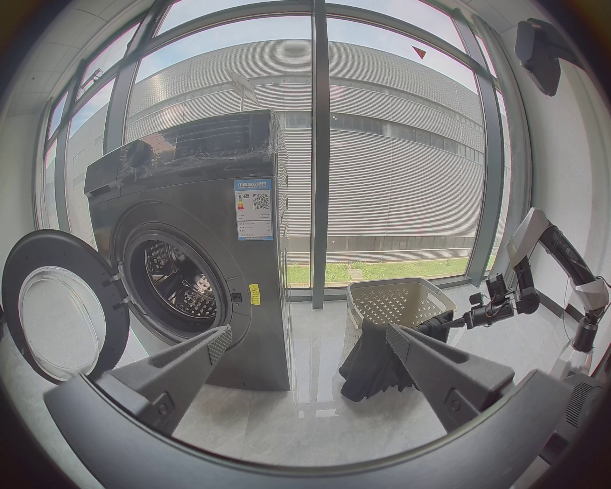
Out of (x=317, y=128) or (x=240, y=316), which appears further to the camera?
(x=317, y=128)

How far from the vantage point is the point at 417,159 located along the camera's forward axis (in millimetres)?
857

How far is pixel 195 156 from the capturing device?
24.1 cm

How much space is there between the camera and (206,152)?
0.794 feet

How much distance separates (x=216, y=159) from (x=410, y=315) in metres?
0.92

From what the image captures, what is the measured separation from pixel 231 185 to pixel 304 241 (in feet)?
2.43

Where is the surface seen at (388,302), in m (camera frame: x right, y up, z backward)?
(0.373, -0.259, -0.674)

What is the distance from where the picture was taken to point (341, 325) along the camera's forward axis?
86.4 cm

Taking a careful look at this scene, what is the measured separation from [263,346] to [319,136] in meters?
0.86

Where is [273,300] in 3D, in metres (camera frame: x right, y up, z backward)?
(-0.069, -0.121, -0.352)

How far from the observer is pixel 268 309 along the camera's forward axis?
359mm

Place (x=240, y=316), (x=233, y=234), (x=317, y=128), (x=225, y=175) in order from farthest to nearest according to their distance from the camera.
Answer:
(x=317, y=128) > (x=240, y=316) > (x=233, y=234) > (x=225, y=175)

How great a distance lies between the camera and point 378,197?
937mm

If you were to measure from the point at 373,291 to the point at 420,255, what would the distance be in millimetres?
747

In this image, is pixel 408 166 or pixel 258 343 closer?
pixel 258 343

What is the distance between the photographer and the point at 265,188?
0.28m

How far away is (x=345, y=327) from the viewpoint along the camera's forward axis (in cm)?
84.6

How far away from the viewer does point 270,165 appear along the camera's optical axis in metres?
0.27

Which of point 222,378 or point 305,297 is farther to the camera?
point 305,297

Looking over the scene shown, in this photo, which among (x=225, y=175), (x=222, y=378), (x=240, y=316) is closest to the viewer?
(x=225, y=175)

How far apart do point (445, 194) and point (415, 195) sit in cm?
29.6

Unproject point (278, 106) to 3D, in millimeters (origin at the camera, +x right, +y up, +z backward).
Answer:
(-139, 747, -732)

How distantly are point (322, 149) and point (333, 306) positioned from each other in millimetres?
907
